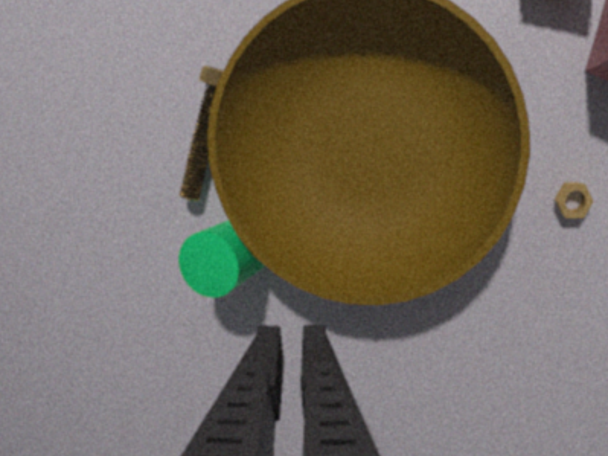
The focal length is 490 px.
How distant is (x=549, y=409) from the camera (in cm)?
18.8

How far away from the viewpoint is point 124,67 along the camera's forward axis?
217 millimetres

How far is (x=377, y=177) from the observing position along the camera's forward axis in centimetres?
18.7

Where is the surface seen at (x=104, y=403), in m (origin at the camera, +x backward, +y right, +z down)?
(-0.265, -0.119, 0.107)

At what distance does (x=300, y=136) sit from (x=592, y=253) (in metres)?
0.127

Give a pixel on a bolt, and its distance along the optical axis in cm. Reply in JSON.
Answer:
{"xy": [200, 142], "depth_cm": 19.8}

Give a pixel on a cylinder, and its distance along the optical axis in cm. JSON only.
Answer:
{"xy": [217, 261], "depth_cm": 17.6}

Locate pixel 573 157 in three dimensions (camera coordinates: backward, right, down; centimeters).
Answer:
(-16.6, 10.3, -2.5)

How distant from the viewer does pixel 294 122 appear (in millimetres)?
191

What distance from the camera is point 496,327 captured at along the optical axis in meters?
0.188

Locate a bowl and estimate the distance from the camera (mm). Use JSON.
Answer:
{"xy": [369, 141], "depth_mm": 185}

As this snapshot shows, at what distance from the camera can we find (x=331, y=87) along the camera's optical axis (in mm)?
186

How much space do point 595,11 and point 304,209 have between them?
0.462ft

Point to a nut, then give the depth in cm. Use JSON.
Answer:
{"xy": [581, 208], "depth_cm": 16.5}

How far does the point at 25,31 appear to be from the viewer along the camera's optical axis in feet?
0.768

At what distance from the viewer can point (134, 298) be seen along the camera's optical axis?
240mm
